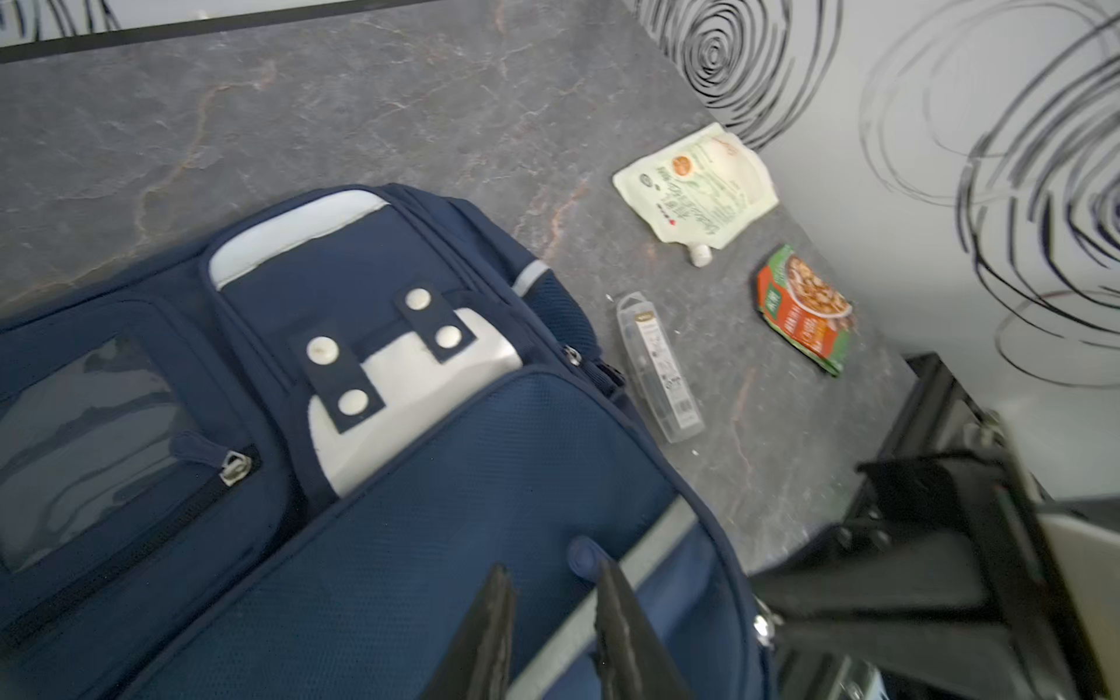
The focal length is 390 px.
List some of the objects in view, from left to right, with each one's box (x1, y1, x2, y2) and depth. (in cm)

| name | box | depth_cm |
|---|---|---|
| dark blue backpack | [0, 185, 769, 698] | 19.8 |
| clear plastic case | [616, 292, 704, 443] | 36.8 |
| orange green food packet | [757, 245, 854, 376] | 48.5 |

